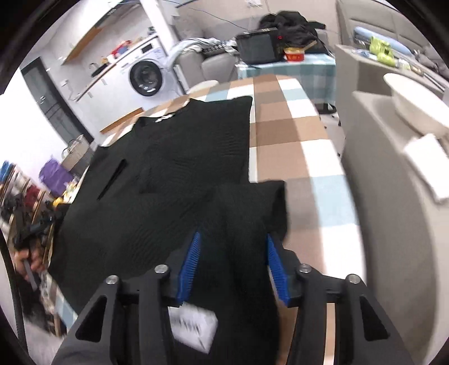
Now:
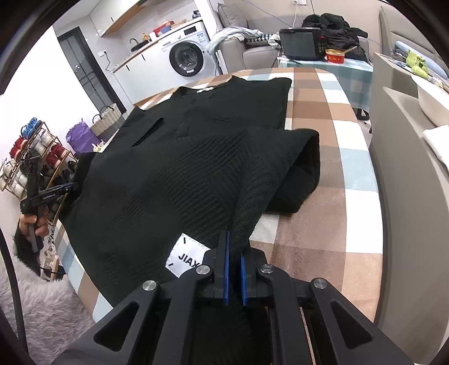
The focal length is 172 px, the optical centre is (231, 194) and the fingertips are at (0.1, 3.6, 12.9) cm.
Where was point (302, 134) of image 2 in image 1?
[268, 186]
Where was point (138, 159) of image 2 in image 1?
[106, 215]
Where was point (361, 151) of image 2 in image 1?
[336, 176]
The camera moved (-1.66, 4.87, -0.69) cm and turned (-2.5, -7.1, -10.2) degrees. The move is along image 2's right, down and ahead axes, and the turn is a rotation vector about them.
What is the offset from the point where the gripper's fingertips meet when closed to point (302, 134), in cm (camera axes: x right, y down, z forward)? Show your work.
Same point in image 1: (268, 186)
Lens distortion: too large to triangulate
Depth by eye ≈ 14.1 cm
Right of the camera ≈ 6.5 cm
Down from the camera ≈ -5.5 cm
From the fingertips = (right, down, depth) - fingertips = (6.5, -5.5, 14.1) - (0.1, 3.6, 12.9) = (6.4, -9.1, 1.2) cm
Between the fingers? no
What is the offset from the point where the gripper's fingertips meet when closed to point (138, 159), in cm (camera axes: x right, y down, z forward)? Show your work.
Same point in image 1: (106, 215)
Lens distortion: too large to triangulate
Depth by eye ≈ 24.7 cm
Right of the camera ≈ -15.2 cm
Down from the camera ≈ -5.7 cm
From the fingertips = (right, down, depth) - fingertips = (-15.2, -5.7, 24.7) - (0.1, 3.6, 12.9) = (-15.3, -9.3, 11.8) cm
Between the fingers? no
